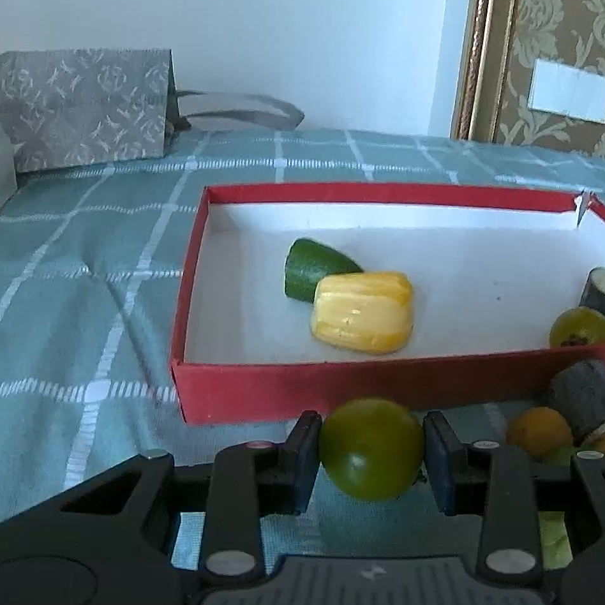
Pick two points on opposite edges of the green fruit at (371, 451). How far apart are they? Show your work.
Physical size ≈ 3.1 cm
Edges: (371, 398), (371, 500)
Apparent size = 500 - 398 = 102 px
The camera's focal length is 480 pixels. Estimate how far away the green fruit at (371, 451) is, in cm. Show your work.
Distance from the camera = focal length * physical size / apparent size = 480 * 3.1 / 102 = 14.6 cm
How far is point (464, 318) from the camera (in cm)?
27.0
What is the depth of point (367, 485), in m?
0.132
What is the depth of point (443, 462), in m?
0.109
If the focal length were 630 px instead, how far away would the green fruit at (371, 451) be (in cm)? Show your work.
Distance from the camera = focal length * physical size / apparent size = 630 * 3.1 / 102 = 19.1 cm
